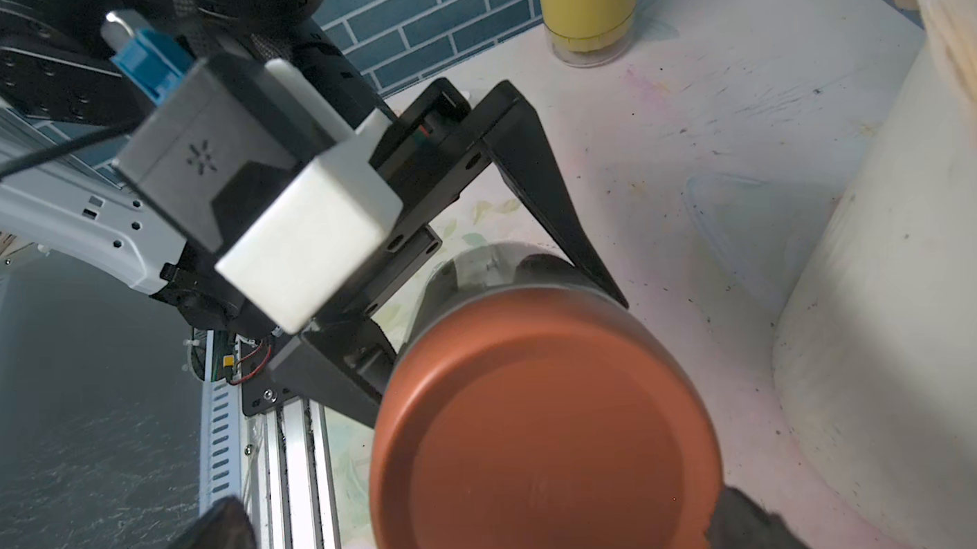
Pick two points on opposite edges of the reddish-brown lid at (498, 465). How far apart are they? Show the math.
Real size ≈ 7.6 cm
Edges: (372, 463), (721, 469)
Size in the image = √((721 − 372)² + (469 − 463)²) = 349 px
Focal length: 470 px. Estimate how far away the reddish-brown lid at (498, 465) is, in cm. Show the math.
Distance from the camera = focal length × real size ÷ size in the image = 470 × 7.6 ÷ 349 = 10.2 cm
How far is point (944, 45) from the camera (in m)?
0.138
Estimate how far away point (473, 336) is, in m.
0.097
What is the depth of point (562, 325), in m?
0.096
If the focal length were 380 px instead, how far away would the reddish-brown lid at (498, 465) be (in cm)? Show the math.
Distance from the camera = focal length × real size ÷ size in the image = 380 × 7.6 ÷ 349 = 8.3 cm
